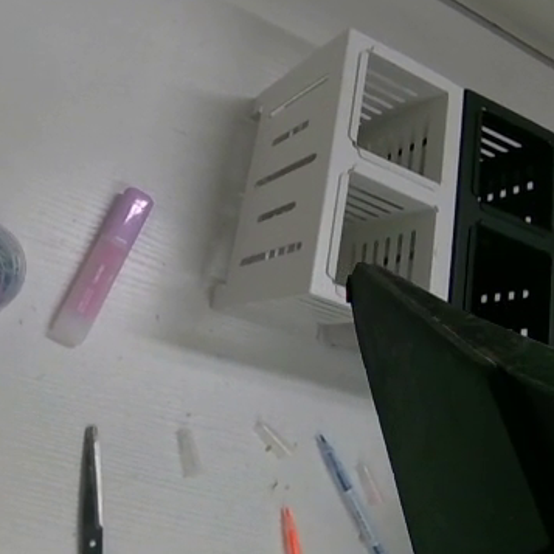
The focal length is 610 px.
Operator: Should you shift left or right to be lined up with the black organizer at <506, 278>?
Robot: right
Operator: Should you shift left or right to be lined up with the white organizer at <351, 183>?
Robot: right
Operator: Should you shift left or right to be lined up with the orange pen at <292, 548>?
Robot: right
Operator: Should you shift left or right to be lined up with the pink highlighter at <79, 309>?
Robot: left
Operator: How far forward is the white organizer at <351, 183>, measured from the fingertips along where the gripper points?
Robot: 0.183 metres
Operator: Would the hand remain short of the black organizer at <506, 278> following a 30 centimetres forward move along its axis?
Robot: no
